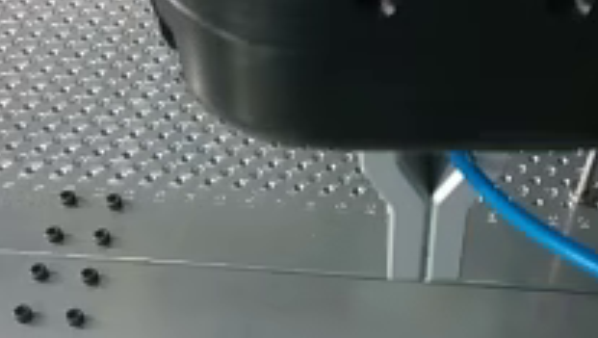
Q1. What's the z-distance of pixel <290, 330> from the camera?
A1. 51.1 cm

Q2. I'm wondering how far pixel <53, 53> is from pixel <365, 293>.
A2. 32.3 cm

Q3. I'd like the distance from the camera to pixel <275, 232>.
A3. 56.2 cm

Q4. Taking depth into account, what's the distance between pixel <24, 36> and pixel <290, 330>?
A4. 34.6 cm

Q5. Camera distance of pixel <278, 160>?
A5. 60.8 cm

Q6. I need to know: is pixel <53, 53> nearer the camera than pixel <140, 206> is?
A6. nope

Q7. How long would a straight line from pixel <278, 160> to pixel <275, 232> be?
A7. 6.5 cm

Q8. Does pixel <24, 36> appear deeper in the image than pixel <365, 293>?
A8. yep

